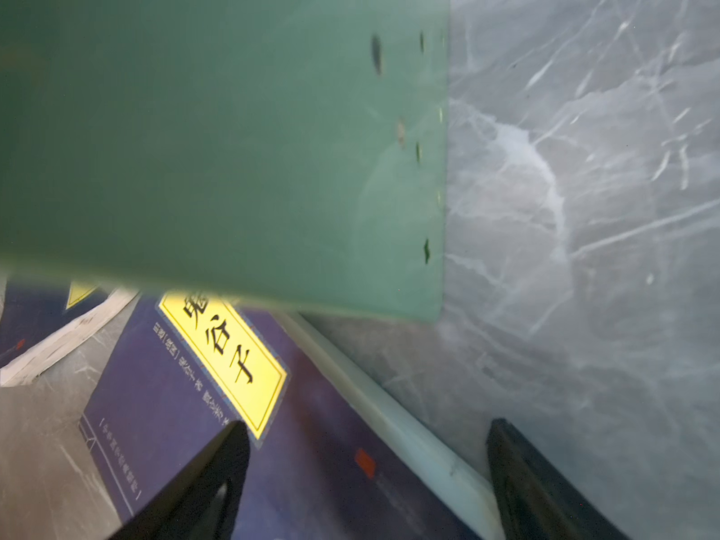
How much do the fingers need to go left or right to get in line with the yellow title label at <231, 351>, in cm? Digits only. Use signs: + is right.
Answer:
-5.9
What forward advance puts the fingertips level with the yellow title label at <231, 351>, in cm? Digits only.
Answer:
4.2
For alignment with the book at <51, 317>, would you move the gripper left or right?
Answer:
left
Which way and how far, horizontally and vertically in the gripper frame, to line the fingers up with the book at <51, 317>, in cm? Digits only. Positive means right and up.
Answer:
-20.0, -3.0
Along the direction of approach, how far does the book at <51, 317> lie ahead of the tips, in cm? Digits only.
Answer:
9.9
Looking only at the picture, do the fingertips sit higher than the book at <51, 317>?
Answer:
no
